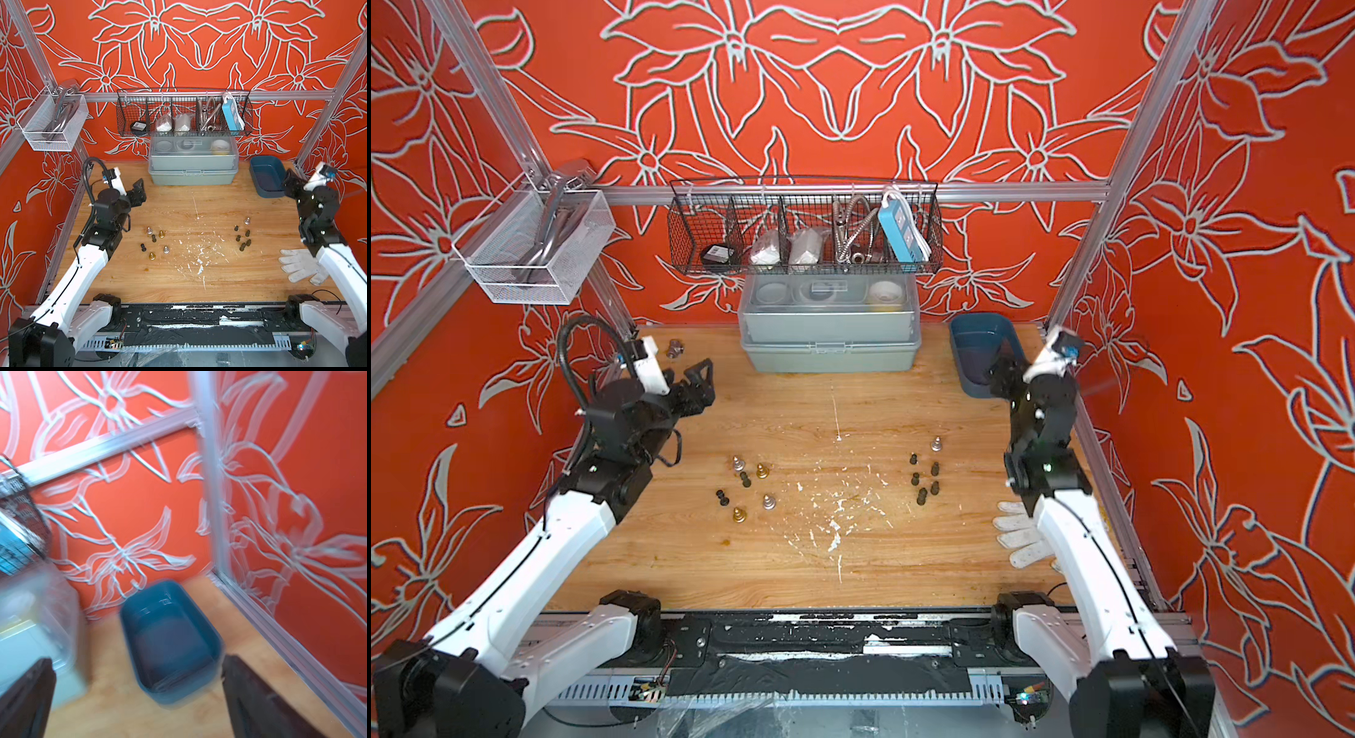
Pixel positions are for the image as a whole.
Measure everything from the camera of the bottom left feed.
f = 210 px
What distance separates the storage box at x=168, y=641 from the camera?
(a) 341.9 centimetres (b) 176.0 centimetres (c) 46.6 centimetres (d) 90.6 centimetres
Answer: c
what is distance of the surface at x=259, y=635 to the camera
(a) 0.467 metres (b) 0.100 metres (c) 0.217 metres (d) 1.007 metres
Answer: a
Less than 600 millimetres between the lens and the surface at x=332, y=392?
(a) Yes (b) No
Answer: a
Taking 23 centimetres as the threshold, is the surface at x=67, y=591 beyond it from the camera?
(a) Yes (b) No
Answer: a
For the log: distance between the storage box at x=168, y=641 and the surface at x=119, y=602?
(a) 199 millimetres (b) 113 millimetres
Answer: a
